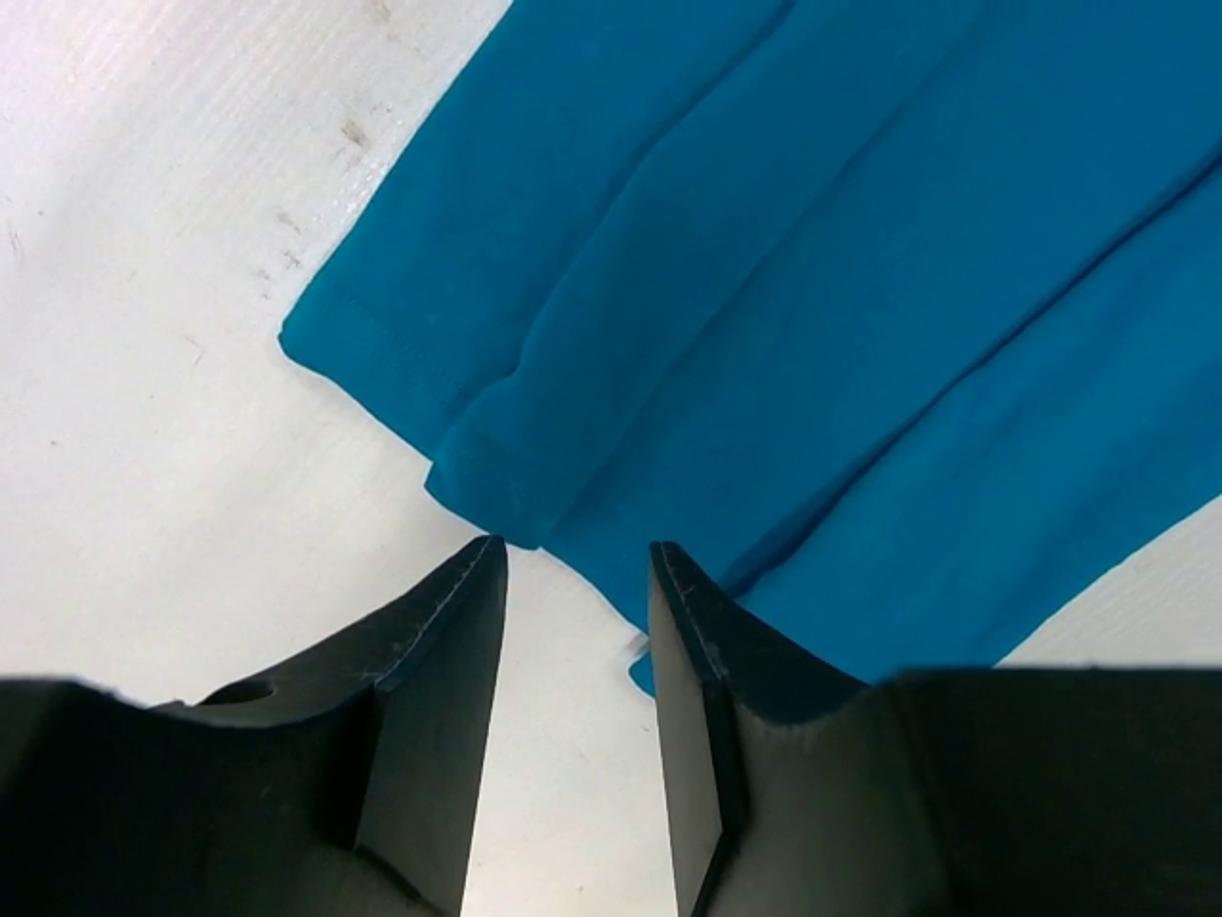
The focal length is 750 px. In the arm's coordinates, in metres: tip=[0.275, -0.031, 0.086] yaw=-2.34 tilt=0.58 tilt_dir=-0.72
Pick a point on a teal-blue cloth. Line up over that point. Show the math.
Teal-blue cloth: pixel (825, 295)
Where the gripper would land: (590, 474)
Offset right in the image ≈ 0.061 m
Offset up in the image ≈ 0.046 m
Image right, in the arm's axes = (cos(yaw), sin(yaw)) = (cos(-2.34), sin(-2.34)) = (-0.696, -0.718)
Image up, in the arm's axes = (-sin(yaw), cos(yaw)) = (0.718, -0.696)
Move = offset right × image right + offset up × image up = 0.061 × (-0.696, -0.718) + 0.046 × (0.718, -0.696) = (-0.009, -0.076) m
Target = tip + move = (0.275, -0.031) + (-0.009, -0.076) = (0.266, -0.107) m
Distance to move = √((-0.009)² + (-0.076)²) = 0.077 m
Lined up before moving (within 0.02 m)? 0.077 ≥ 0.02, so no
